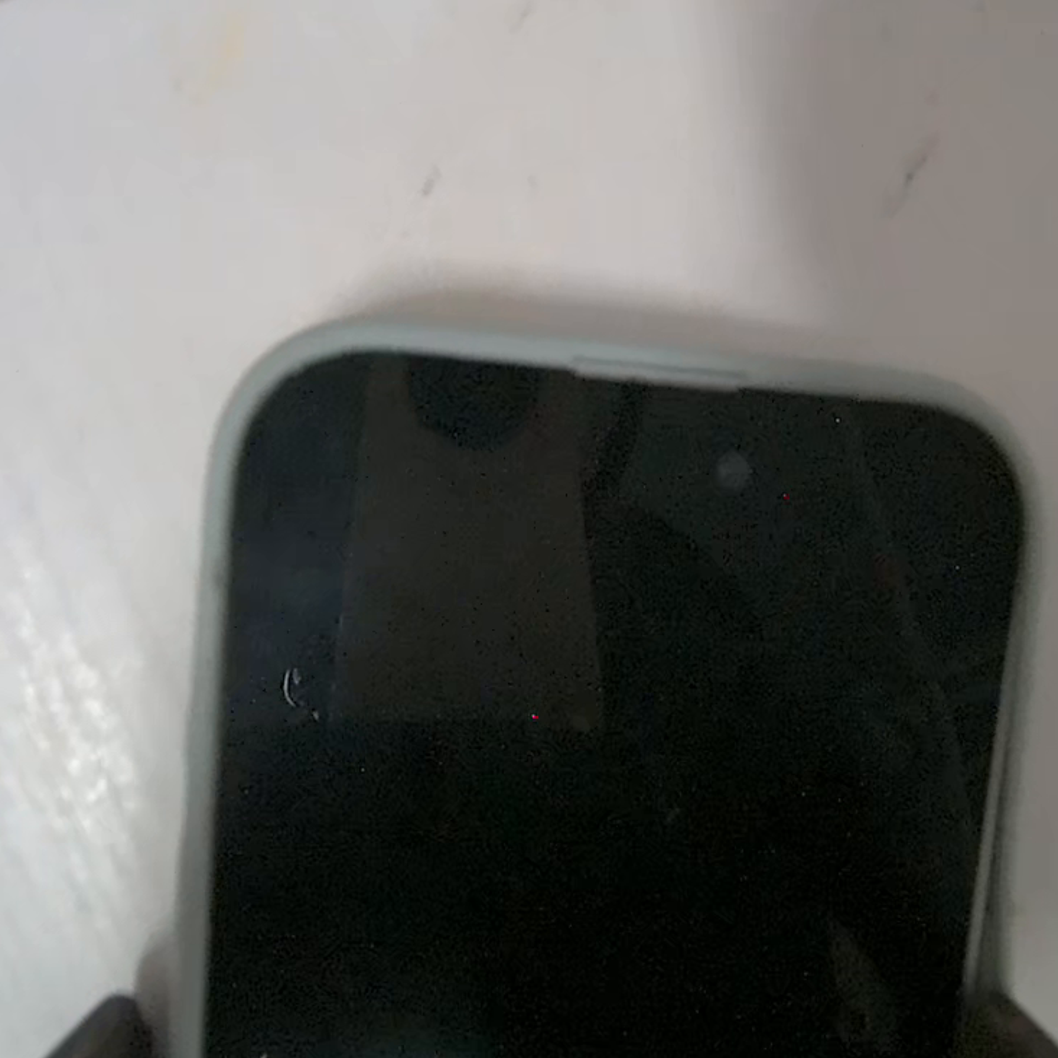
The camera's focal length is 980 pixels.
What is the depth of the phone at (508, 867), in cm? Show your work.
Physical size ≈ 7.1 cm
Edge pixels: (186, 842), (983, 904)
Size in the image = sqrt((983 - 186)^2 + (904 - 842)^2) = 799 px
Depth = focal length * physical size / size in the image = 980 * 7.1 / 799 = 8.7 cm
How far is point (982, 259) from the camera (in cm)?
8.8
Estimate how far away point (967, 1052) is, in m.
0.088
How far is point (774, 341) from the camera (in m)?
0.087
